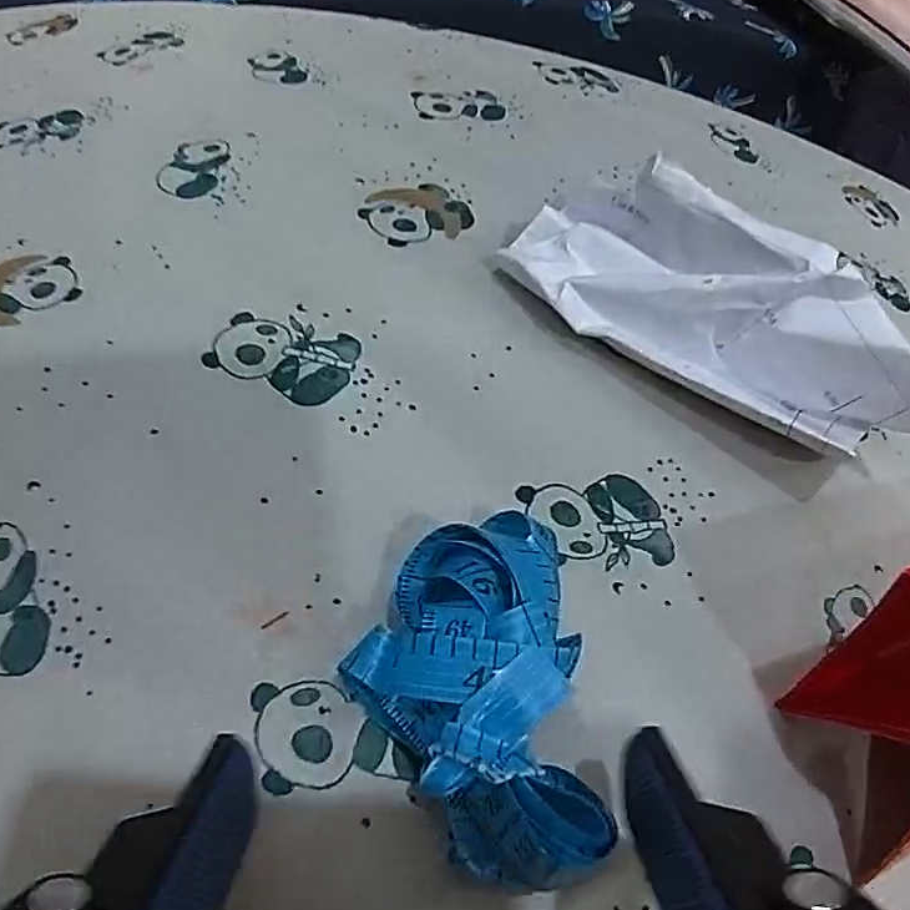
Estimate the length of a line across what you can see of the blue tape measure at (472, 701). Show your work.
Physical size: about 6.1 cm
Edge pixels: (426, 537), (526, 887)
Size in the image = sqrt((526 - 426)^2 + (887 - 537)^2) = 364 px
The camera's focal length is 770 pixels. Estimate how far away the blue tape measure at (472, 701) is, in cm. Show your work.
Distance from the camera = focal length * physical size / size in the image = 770 * 6.1 / 364 = 12.9 cm
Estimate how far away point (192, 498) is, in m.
0.15
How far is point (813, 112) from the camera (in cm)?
57.1
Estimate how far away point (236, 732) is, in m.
0.13
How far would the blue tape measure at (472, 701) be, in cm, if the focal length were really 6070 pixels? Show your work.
Distance from the camera = focal length * physical size / size in the image = 6070 * 6.1 / 364 = 101.7 cm
